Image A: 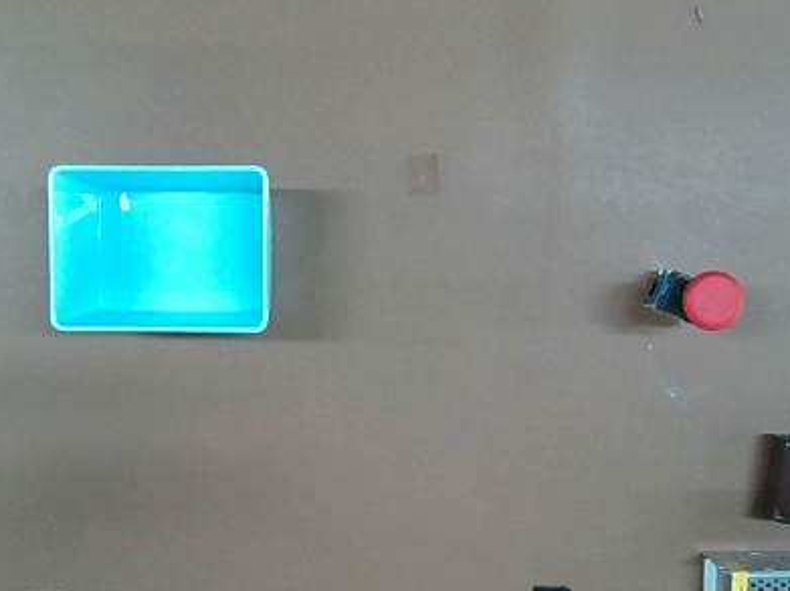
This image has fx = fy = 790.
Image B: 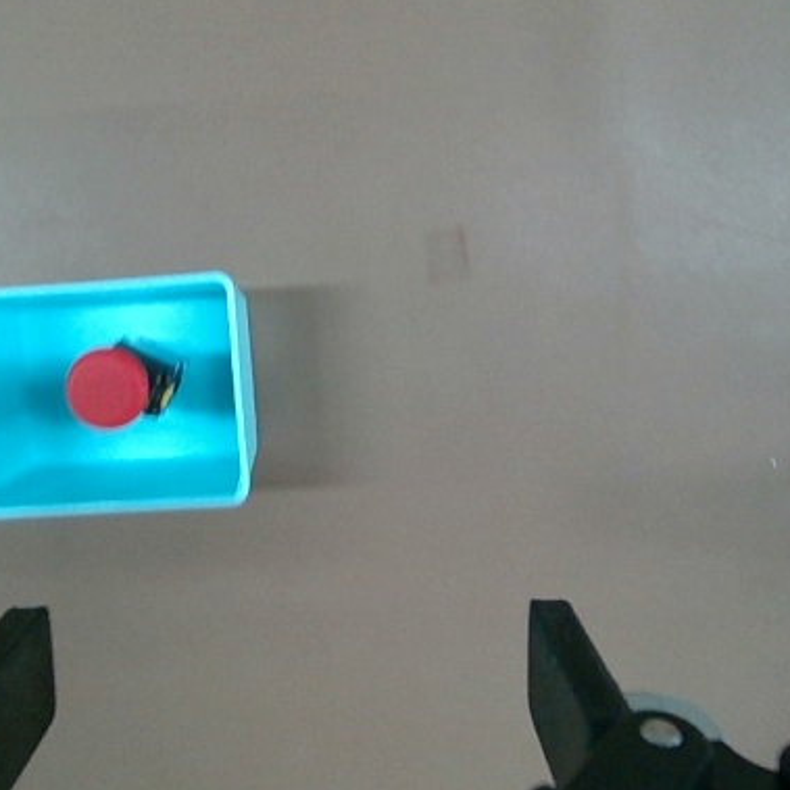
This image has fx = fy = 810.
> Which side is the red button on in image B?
left
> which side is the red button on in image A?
right
